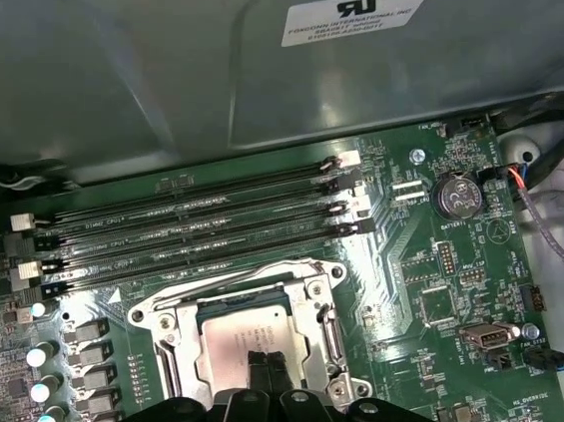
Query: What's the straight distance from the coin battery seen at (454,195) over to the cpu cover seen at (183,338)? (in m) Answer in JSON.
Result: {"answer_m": 0.143}
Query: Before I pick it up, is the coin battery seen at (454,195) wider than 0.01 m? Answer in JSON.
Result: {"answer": true}
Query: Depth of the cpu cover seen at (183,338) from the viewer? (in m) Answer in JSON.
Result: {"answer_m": 0.174}
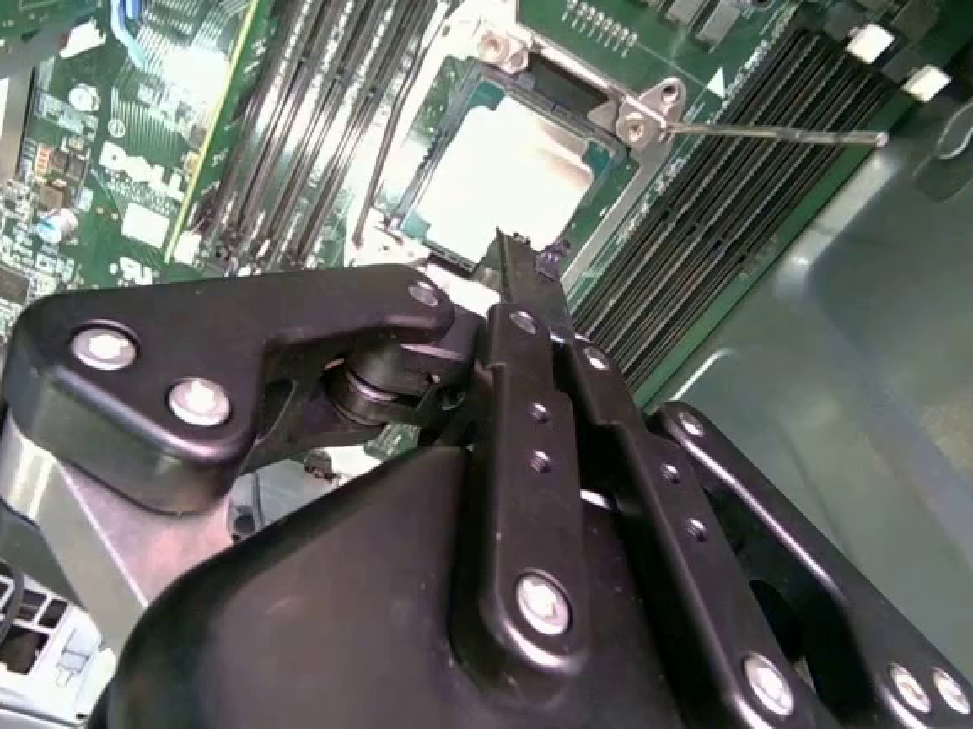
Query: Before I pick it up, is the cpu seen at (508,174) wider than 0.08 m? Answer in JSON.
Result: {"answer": false}
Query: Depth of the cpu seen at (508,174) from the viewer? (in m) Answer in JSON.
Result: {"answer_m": 0.195}
